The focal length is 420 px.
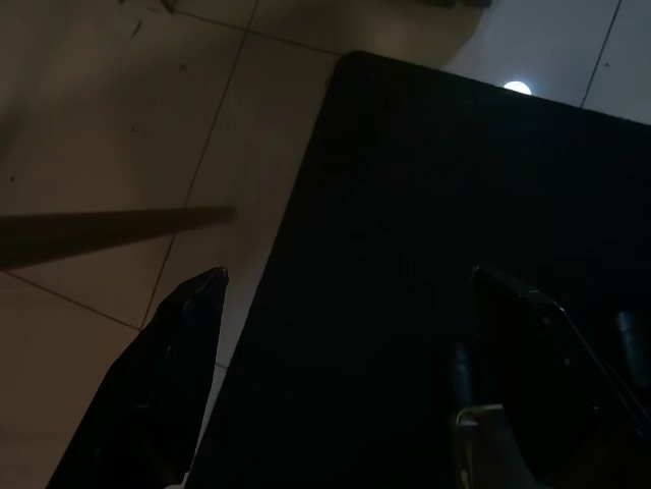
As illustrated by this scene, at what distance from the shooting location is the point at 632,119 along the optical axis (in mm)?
577

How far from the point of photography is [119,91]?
792mm

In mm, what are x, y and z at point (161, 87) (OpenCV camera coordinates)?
(-313, -292, 770)

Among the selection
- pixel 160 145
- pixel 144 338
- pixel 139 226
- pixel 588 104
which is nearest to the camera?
pixel 144 338

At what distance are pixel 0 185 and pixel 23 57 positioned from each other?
259 millimetres

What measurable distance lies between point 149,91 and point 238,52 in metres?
0.194

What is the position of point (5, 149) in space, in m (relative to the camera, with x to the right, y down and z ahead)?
(-0.646, -0.188, 0.825)

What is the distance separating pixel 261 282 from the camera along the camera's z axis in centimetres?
66.0

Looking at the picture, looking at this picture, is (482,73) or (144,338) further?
(482,73)

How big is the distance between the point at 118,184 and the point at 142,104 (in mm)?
158

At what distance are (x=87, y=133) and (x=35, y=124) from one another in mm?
119

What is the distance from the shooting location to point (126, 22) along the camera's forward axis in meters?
0.793

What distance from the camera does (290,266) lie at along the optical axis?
653 mm

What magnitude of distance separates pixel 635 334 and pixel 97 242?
65.9cm

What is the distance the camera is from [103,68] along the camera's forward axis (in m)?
0.800

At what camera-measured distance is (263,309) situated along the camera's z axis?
656 millimetres

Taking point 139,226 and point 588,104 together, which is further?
point 588,104

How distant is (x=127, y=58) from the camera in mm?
791

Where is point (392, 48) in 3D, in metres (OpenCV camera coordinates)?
(0.098, -0.303, 0.643)

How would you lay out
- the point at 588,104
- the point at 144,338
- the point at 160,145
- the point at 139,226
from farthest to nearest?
the point at 160,145, the point at 588,104, the point at 139,226, the point at 144,338

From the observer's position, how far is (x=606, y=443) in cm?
6.6

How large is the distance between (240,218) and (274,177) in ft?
0.284
